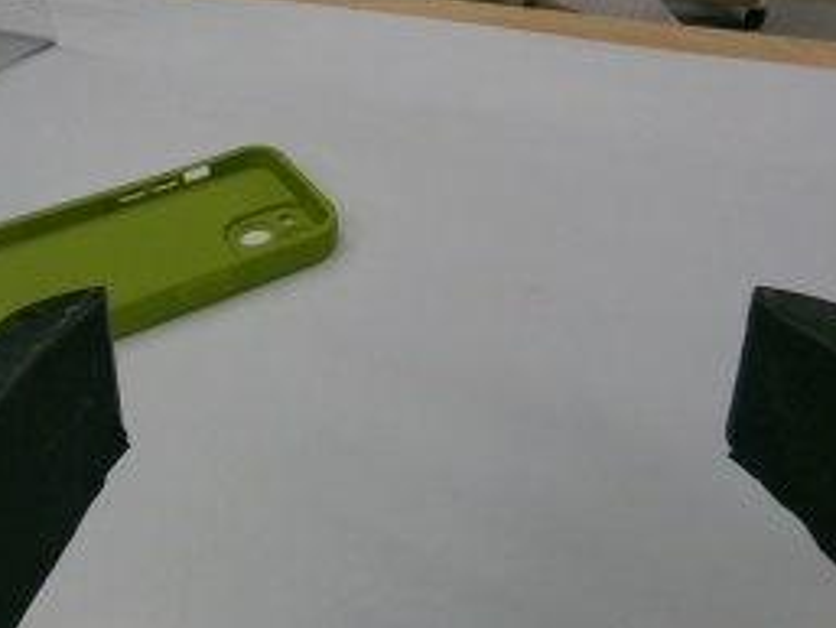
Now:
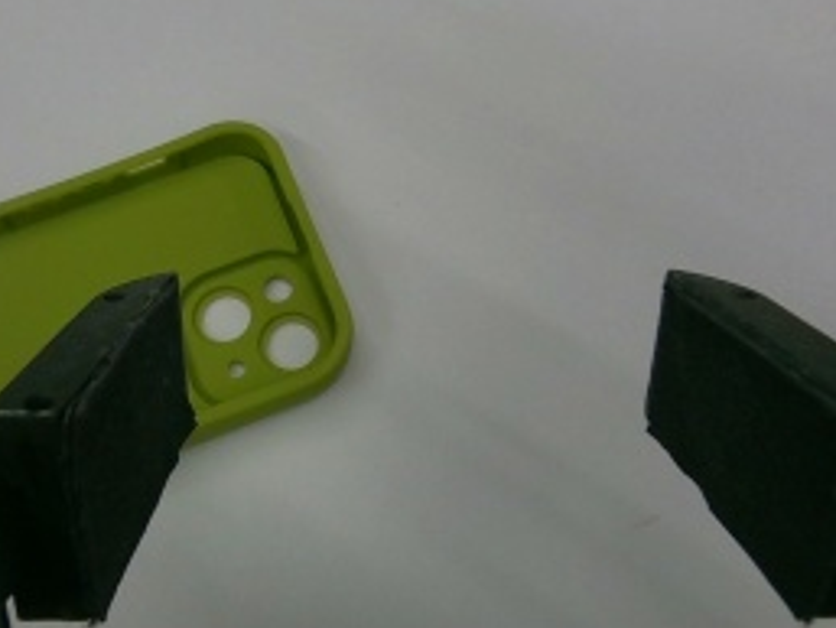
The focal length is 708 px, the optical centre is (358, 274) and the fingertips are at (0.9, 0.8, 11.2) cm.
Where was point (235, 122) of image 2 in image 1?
[255, 144]
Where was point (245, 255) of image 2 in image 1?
[265, 206]
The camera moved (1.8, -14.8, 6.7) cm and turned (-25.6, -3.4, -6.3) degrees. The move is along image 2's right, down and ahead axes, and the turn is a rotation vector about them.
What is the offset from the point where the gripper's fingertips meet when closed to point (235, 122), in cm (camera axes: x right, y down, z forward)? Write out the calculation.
Match in image 1: (255, 144)
Lens distortion: small
With the camera's turn undone = (255, 144) rotated by (25.6, 3.4, 6.3) degrees = (319, -249)
Shift in y = -249 - 122 = -371 px
Pixels from centre = -249 - 274 = -523 px
Depth = (focal length * move down - pixels from centre * move ahead) / shift = (708 * (-14.8) - (-523) * 6.7) / (-371) = (-10478.4 - (-3504.1)) / (-371) = -6974.3 / (-371) = 18.8 cm
Right of the camera = (x - centre x) * depth / focal length = (235 - 358) * 18.8 / 708 = -3.3 cm
Down from the camera = (y - centre y) * depth / focal length = (122 - 274) * 18.8 / 708 = -4.0 cm
From the fingertips = (right, down, depth) - fingertips = (-3.3, -4.0, 18.8) - (0.9, 0.8, 11.2) = (-4.2, -4.8, 7.6) cm
Would the fingertips close on that exact spot? no
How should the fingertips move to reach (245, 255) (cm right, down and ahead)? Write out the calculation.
Match in image 1: (265, 206)
Lens distortion: small
With the camera's turn undone = (265, 206) rotated by (25.6, 3.4, 6.3) degrees = (325, -160)
Shift in y = -160 - 255 = -415 px
Pixels from centre = -160 - 274 = -434 px
Depth = (focal length * move down - pixels from centre * move ahead) / shift = (708 * (-14.8) - (-434) * 6.7) / (-415) = (-10478.4 - (-2907.8)) / (-415) = -7570.6 / (-415) = 18.2 cm
Right of the camera = (x - centre x) * depth / focal length = (245 - 358) * 18.2 / 708 = -2.9 cm
Down from the camera = (y - centre y) * depth / focal length = (255 - 274) * 18.2 / 708 = -0.5 cm
From the fingertips = (right, down, depth) - fingertips = (-2.9, -0.5, 18.2) - (0.9, 0.8, 11.2) = (-3.8, -1.3, 7.0) cm
Would the fingertips close on that exact spot? no
